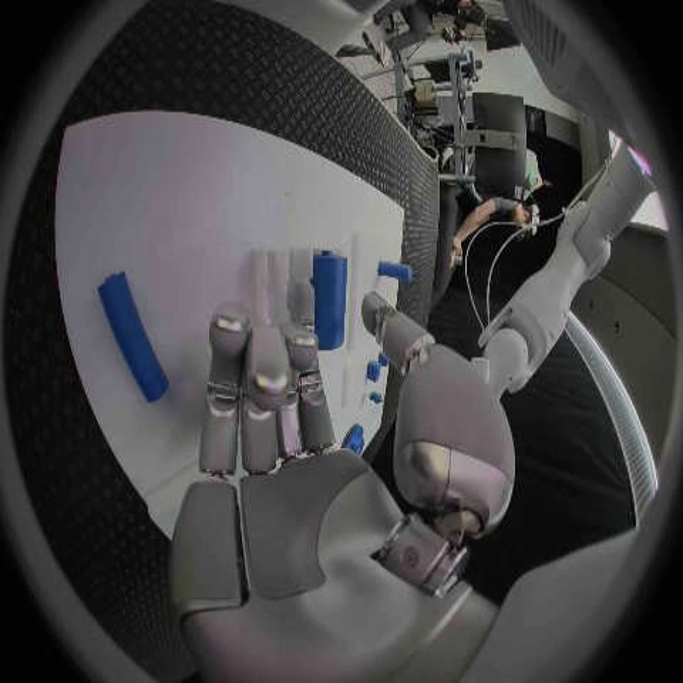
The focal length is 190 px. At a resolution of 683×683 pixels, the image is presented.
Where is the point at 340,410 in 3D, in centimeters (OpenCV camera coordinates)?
(0.6, 7.3, 24.3)

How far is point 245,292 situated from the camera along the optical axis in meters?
0.11

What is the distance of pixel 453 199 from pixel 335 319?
1.53 m

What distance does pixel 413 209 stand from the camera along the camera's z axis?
329mm

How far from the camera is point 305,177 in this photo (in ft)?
0.40

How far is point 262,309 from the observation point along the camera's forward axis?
0.12 meters

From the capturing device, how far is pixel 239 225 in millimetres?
95

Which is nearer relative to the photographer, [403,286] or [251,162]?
[251,162]

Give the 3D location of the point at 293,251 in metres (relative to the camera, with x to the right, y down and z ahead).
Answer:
(-0.031, -0.052, 0.131)

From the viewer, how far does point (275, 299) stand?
128mm

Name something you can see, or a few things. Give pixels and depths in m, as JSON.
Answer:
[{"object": "blue bar", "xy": [329, 298], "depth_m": 0.136}]

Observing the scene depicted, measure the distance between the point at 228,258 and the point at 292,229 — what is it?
1.97 inches

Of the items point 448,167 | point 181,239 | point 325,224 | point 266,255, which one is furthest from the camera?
point 448,167

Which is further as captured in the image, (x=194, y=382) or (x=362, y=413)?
(x=362, y=413)

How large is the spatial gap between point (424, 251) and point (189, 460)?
0.55 meters

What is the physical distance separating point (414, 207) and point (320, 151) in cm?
28.5

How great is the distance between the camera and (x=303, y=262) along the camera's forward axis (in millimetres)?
141

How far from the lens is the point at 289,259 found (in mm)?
130
